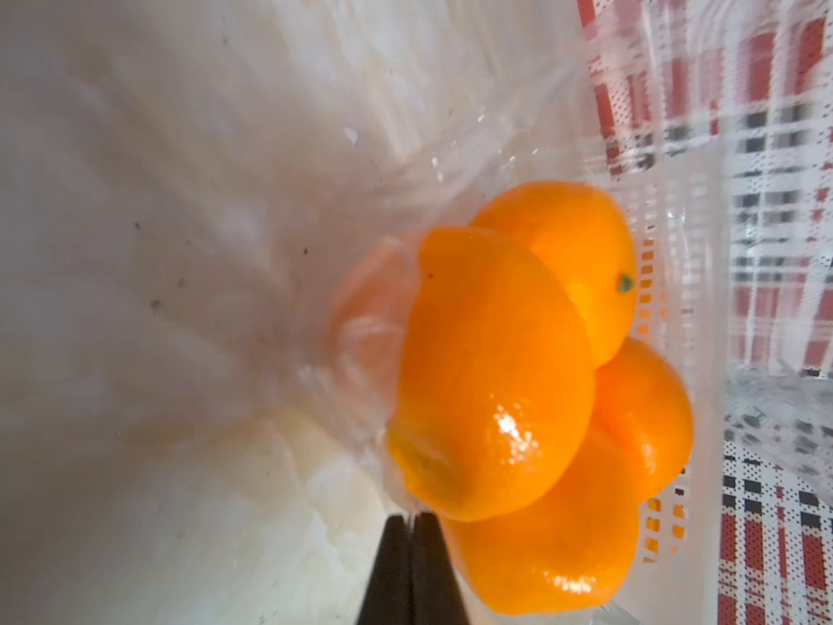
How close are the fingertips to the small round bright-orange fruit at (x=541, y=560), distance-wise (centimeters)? 5.7 cm.
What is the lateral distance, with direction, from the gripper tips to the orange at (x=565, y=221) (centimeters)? Right: 5.6 cm.
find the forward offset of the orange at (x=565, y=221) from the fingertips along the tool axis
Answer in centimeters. 7.7 cm.
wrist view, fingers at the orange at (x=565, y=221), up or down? Up.
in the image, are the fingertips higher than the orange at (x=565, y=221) No.
